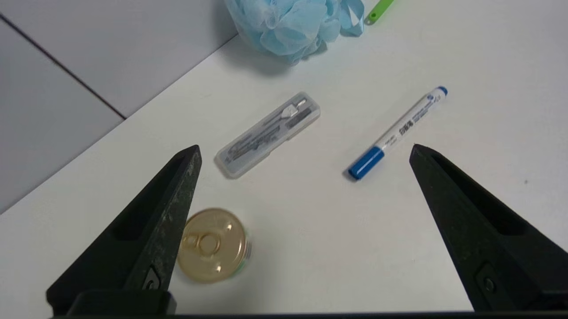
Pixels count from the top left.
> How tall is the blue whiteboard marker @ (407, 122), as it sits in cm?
1.5 cm
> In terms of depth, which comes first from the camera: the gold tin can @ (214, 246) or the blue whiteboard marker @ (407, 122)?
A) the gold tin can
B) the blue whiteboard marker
A)
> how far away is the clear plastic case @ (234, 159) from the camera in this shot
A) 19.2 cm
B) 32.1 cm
B)
